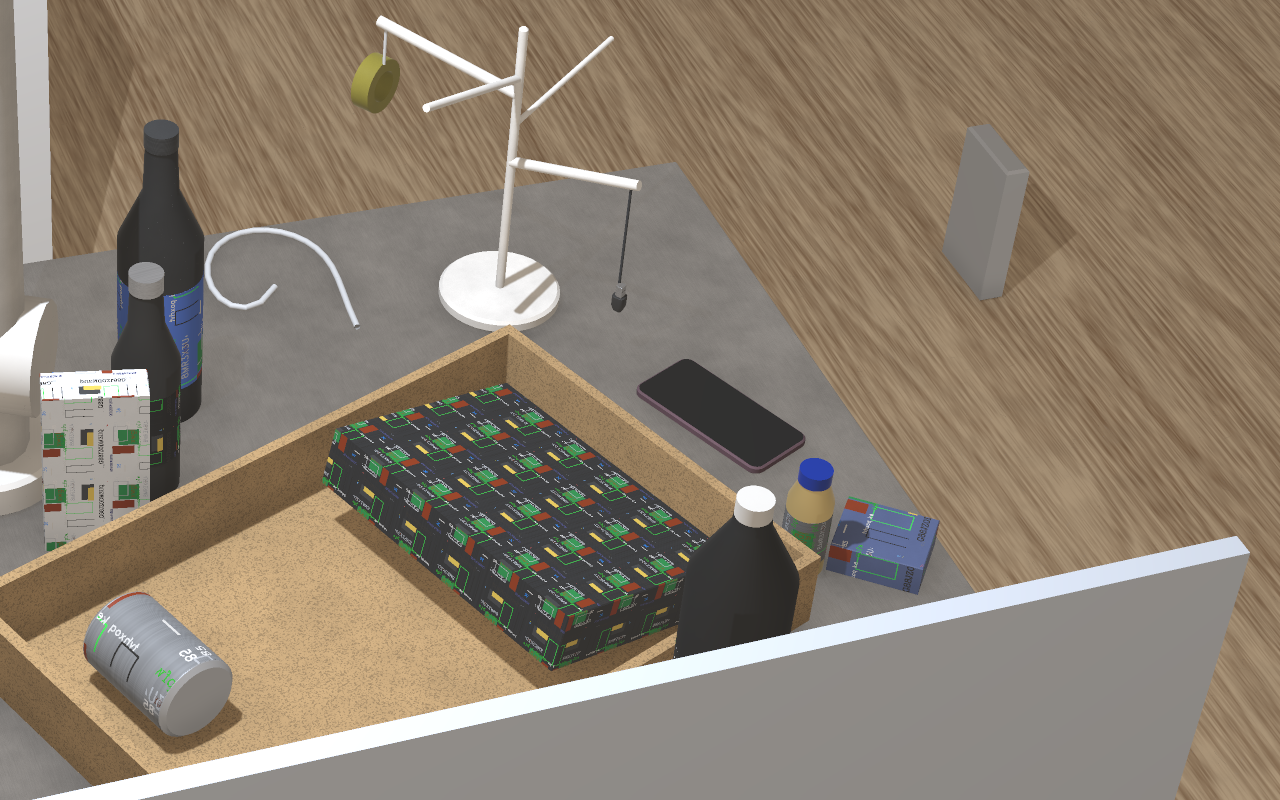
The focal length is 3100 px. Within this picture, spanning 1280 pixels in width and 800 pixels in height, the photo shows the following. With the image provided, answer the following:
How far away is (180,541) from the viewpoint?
104.85 inches

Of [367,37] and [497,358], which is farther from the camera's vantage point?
[367,37]

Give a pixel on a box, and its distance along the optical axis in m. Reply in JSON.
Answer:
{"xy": [882, 545], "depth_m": 2.742}

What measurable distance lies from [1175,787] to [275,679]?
0.744 m

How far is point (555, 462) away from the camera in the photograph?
272.5 cm

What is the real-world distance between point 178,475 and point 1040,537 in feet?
5.406

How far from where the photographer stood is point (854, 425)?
291.8 centimetres

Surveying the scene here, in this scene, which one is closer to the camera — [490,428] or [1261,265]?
[490,428]

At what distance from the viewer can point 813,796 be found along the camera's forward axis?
2318mm

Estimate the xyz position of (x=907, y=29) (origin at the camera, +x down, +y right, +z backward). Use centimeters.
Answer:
(-60.3, 43.5, -503.9)

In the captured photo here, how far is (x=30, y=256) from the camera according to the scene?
3882mm

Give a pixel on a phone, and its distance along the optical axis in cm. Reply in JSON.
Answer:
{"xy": [721, 416], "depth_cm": 289.5}

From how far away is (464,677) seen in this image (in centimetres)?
260.1

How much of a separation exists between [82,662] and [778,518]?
642 millimetres

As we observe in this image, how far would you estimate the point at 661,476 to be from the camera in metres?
2.762

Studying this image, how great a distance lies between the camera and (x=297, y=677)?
2.581 meters

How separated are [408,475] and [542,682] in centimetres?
21.1

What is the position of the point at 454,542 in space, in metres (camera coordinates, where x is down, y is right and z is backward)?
(0.120, -0.156, -2.598)
